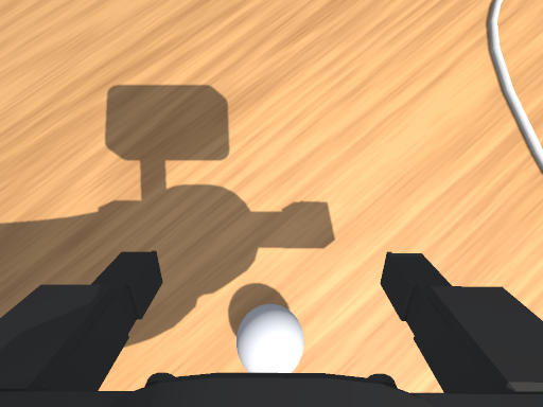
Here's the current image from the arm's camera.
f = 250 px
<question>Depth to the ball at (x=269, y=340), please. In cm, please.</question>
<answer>roughly 12.3 centimetres</answer>
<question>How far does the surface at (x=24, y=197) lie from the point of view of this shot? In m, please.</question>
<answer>roughly 0.176 metres</answer>
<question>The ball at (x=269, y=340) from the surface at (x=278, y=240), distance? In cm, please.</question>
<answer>roughly 6.2 centimetres</answer>
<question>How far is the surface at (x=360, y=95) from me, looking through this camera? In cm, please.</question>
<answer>roughly 18.7 centimetres</answer>
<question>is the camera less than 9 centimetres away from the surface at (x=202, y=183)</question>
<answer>no</answer>
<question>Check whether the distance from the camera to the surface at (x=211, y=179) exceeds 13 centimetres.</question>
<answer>yes</answer>
